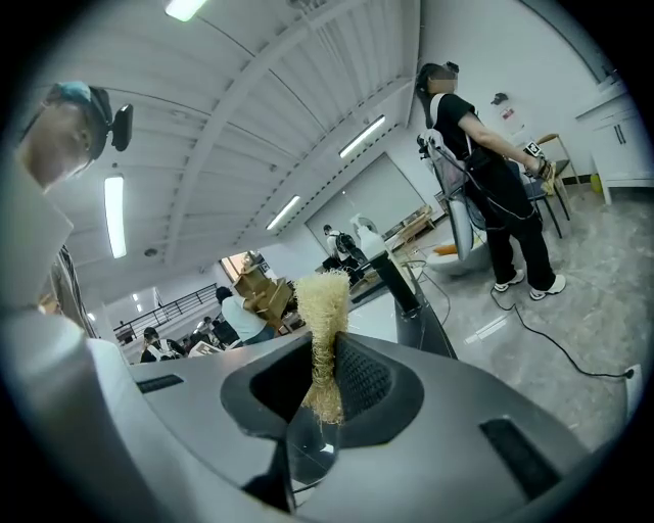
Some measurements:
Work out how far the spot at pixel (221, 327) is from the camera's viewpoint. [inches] roughly 112.5 in
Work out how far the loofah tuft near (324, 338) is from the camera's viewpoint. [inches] roughly 3.9 in
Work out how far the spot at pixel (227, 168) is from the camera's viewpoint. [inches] roughly 74.5 in
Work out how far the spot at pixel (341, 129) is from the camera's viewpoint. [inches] roughly 97.1 in
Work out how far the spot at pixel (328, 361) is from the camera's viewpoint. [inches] roughly 3.8 in
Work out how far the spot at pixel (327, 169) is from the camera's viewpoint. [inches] roughly 150.9 in
